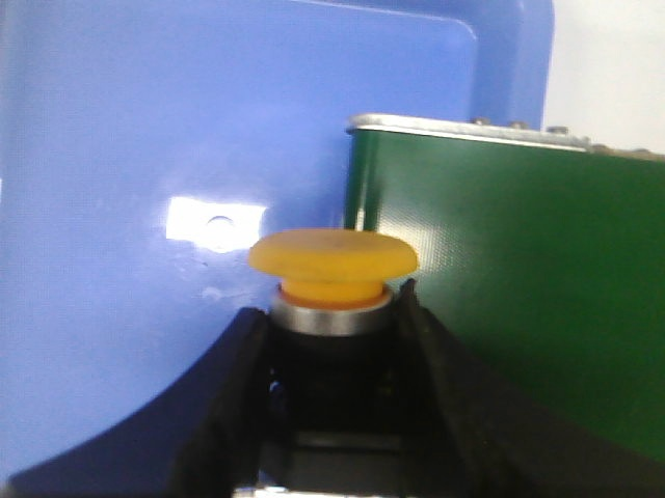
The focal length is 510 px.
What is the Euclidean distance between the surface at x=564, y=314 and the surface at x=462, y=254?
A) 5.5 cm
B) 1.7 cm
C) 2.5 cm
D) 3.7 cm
D
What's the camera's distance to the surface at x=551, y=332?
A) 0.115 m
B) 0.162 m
B
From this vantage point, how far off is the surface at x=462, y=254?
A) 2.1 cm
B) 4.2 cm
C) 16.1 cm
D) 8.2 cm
C
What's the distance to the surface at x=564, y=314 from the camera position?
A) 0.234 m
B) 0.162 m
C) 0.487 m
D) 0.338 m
B
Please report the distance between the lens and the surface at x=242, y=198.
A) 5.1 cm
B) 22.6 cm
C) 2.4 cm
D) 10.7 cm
B
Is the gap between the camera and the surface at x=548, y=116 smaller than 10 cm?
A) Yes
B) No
B
